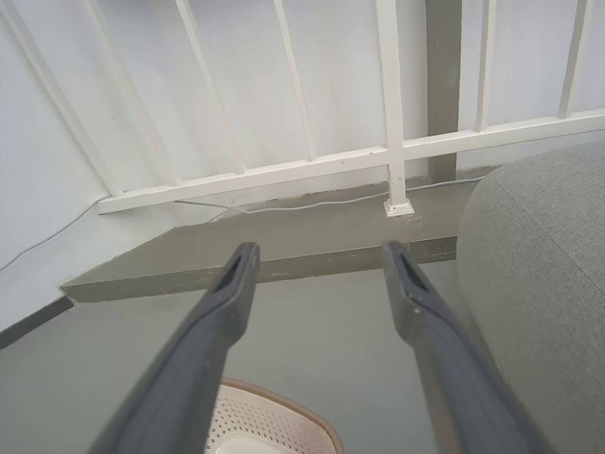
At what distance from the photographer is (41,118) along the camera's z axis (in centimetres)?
77.0

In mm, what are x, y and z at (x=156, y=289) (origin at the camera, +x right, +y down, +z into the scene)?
(-419, 181, 890)

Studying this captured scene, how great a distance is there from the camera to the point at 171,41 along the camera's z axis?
2.813ft

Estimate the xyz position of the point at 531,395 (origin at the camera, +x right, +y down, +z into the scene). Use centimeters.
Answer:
(25.0, 18.4, 32.5)

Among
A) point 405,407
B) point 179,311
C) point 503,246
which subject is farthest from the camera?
point 179,311

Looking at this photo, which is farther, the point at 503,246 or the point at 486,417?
the point at 503,246

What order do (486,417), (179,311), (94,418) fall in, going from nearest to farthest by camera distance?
(486,417) → (94,418) → (179,311)

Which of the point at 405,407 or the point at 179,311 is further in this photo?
the point at 179,311

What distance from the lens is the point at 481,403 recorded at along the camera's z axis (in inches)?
2.21

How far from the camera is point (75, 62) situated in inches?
30.33

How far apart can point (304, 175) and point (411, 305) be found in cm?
73.6

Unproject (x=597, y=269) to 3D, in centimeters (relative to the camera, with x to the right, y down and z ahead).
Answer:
(26.0, 3.8, 26.0)

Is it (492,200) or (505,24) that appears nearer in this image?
(492,200)

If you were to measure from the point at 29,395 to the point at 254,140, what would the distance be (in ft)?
2.908

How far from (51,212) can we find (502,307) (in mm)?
1063

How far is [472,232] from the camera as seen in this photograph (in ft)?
1.499

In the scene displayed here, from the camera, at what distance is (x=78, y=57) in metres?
0.772

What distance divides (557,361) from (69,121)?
1.049 m

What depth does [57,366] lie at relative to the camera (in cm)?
76.2

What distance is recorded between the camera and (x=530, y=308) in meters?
0.317

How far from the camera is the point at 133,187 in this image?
954 millimetres

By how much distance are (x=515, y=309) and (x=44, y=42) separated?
3.562 ft

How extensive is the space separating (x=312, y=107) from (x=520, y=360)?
81.6 cm
